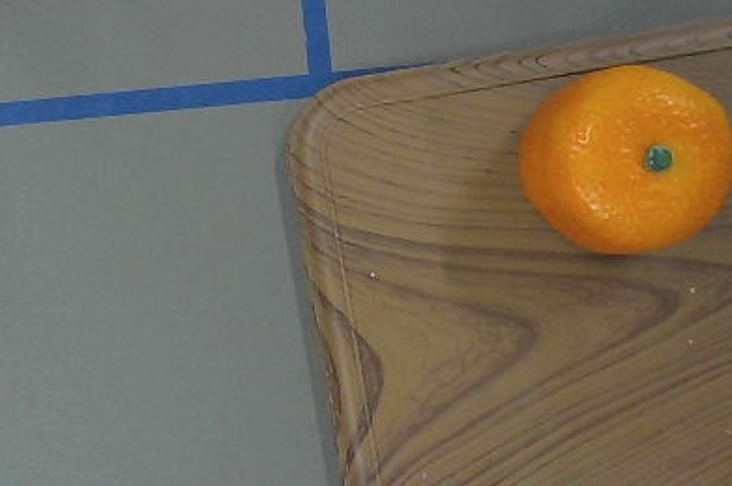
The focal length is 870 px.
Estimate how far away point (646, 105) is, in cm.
31.6
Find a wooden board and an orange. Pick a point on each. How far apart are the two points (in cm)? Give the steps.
Wooden board: pixel (560, 414), depth ≈ 35.4 cm
Orange: pixel (628, 152), depth ≈ 31.3 cm
Offset in the image plane ≈ 10.5 cm
Depth offset = 35.4 - 31.3 = 4.1 cm
Total distance = √(offset in the image plane² + depth offset²) = √(10.5² + 4.1²) = 11.3 cm
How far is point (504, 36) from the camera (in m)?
0.373
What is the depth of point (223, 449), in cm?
36.5
